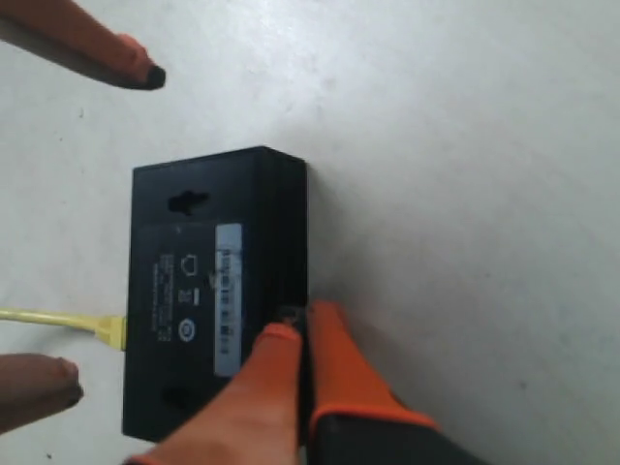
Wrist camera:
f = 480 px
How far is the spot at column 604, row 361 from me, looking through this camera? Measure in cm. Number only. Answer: 9.4
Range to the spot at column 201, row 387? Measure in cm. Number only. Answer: 11.7
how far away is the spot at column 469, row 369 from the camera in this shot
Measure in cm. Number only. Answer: 10.8
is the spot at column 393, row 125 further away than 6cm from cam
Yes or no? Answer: Yes.
